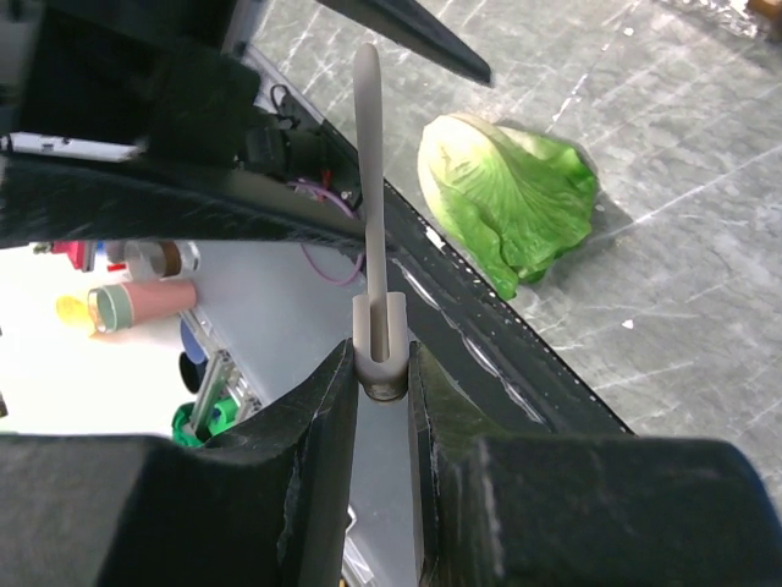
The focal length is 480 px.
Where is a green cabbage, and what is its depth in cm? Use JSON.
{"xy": [507, 196], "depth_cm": 39.5}
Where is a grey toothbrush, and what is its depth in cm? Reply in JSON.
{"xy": [369, 184], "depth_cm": 17.0}
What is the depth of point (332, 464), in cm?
8.4
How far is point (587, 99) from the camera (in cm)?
41.7
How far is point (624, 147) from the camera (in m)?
0.41
